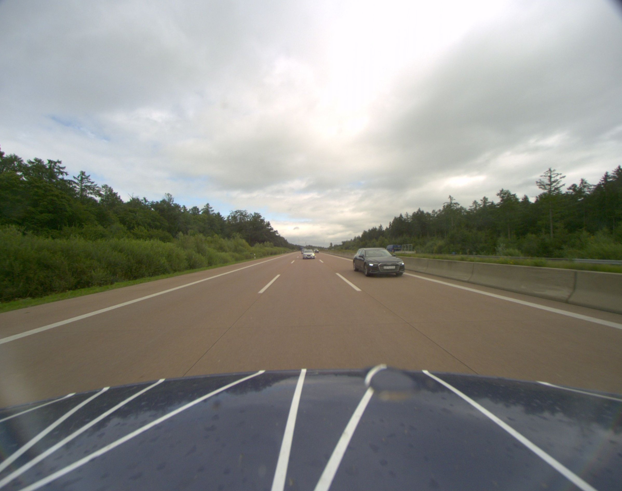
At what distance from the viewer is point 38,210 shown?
53.4m

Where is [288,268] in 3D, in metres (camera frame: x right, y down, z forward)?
(-1.93, 1.95, 19.44)

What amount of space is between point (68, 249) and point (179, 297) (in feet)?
31.0

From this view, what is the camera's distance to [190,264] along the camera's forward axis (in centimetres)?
2681

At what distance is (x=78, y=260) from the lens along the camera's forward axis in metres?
13.1

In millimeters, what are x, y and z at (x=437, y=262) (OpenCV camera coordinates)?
(6356, 853, 12131)

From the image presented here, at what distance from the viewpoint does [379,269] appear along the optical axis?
1671 centimetres

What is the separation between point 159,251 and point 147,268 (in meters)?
2.40

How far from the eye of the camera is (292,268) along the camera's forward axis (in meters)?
20.3

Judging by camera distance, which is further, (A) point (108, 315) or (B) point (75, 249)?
(B) point (75, 249)

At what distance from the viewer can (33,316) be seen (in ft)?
20.9

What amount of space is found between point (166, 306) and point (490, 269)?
11058mm

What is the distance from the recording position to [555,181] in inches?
2934

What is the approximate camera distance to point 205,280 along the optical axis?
43.9ft

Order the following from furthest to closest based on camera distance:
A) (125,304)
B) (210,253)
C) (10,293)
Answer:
1. (210,253)
2. (10,293)
3. (125,304)

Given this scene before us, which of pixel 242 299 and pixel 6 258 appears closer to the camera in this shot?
pixel 242 299

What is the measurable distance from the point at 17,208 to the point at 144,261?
63.5 meters

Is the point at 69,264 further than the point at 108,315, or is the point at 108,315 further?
the point at 69,264

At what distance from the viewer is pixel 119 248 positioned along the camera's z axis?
16506 mm

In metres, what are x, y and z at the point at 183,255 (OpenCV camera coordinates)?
(-13.32, 1.10, 24.30)

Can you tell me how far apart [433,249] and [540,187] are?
39.6m

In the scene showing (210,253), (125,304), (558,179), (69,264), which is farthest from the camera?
(558,179)

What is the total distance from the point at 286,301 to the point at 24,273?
1230 cm
